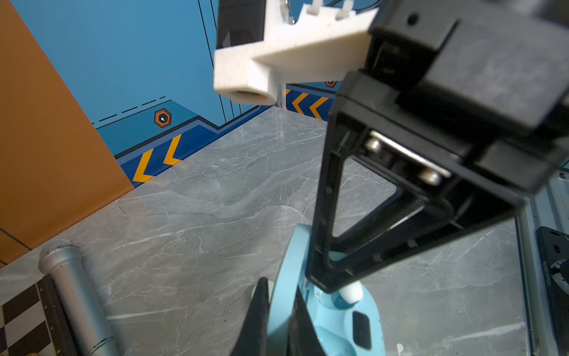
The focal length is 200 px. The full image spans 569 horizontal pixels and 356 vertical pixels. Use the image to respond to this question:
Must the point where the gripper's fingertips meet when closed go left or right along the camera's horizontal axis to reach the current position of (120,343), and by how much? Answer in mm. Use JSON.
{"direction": "left", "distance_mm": 209}

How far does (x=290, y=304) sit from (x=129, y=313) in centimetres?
34.7

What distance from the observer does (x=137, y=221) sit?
41.6 centimetres

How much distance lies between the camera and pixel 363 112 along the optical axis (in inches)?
2.73

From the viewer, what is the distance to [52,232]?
417 millimetres

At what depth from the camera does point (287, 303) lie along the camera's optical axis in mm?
72

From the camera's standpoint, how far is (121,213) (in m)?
0.434

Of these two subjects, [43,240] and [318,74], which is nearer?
[318,74]

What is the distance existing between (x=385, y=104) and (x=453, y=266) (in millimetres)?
388

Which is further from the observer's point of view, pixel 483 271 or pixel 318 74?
pixel 483 271

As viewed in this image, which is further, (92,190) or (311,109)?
(311,109)

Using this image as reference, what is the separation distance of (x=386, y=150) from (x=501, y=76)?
33mm

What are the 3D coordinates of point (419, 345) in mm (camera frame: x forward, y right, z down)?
(252, 180, 203)

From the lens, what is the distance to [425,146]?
64 millimetres

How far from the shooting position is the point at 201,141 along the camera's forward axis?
0.635 metres

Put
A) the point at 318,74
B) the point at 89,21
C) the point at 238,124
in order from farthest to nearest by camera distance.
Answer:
1. the point at 238,124
2. the point at 89,21
3. the point at 318,74

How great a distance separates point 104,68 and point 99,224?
0.296m

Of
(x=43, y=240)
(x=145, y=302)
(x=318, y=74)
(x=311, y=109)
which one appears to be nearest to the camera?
(x=318, y=74)

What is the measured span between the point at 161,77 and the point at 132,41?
82mm

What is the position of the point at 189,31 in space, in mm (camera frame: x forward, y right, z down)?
(495, -218, -332)

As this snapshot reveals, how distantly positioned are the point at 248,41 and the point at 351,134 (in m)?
0.069

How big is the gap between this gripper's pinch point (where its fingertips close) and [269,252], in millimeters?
270

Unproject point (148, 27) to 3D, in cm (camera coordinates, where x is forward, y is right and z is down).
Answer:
(42.9, -27.7, -29.5)

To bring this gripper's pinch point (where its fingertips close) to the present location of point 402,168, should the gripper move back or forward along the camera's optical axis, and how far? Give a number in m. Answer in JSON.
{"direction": "back", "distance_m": 0.019}

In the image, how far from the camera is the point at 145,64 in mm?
448

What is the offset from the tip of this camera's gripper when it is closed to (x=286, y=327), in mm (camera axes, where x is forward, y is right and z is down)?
(-25, 4, -1)

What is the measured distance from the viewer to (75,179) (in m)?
0.417
